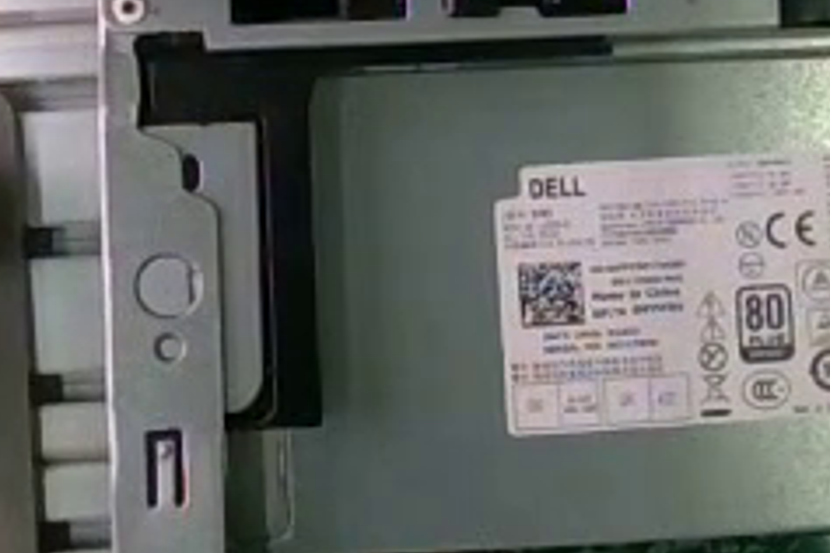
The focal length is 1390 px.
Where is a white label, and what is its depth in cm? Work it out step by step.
Location: (691, 288)
Edge pixels: (732, 159), (746, 418)
Size in pixels = sqrt((746 - 732)^2 + (418 - 159)^2) = 259 px
Actual size ≈ 4.1 cm
Distance from the camera = focal length * actual size / size in pixels = 1390 * 4.1 / 259 = 22.0 cm
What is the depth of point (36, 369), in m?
0.373
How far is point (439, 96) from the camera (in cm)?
21.9
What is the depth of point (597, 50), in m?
0.215
